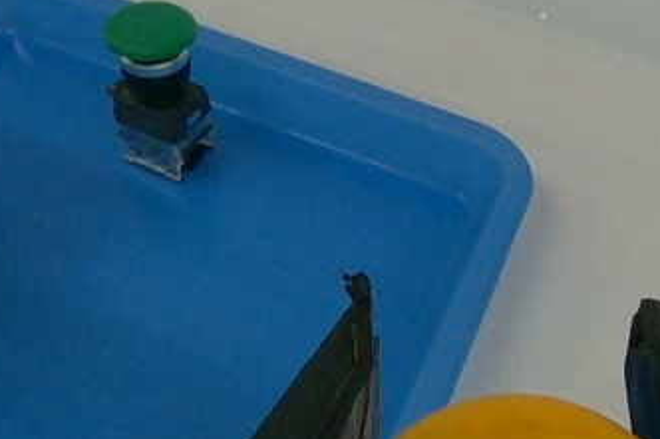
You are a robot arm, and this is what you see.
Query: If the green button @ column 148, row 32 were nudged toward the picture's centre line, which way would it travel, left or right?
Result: right
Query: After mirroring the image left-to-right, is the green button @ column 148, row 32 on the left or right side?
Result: right
